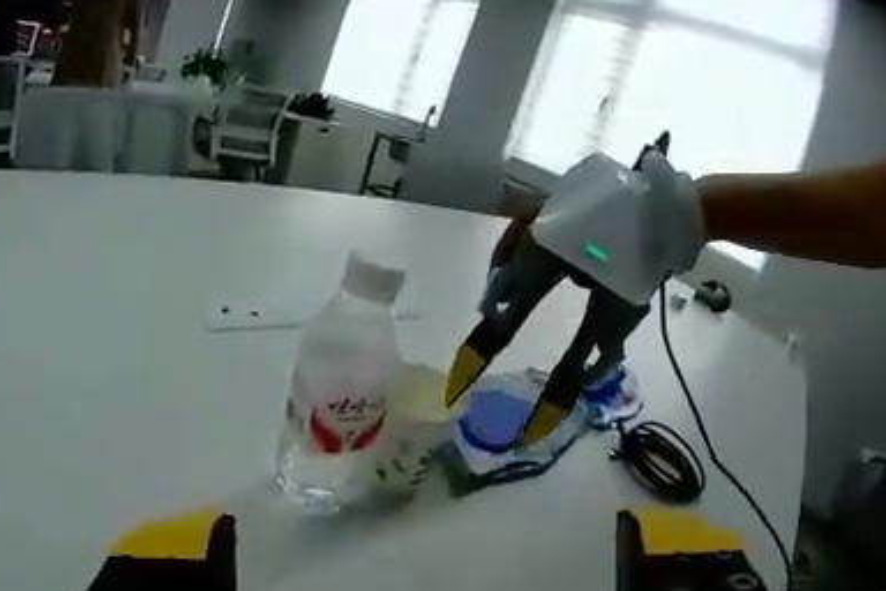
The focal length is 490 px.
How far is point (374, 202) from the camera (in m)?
1.24
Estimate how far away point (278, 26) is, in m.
4.97
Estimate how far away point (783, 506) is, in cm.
46.4
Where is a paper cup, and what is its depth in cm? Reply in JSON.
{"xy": [416, 430], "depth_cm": 30.6}
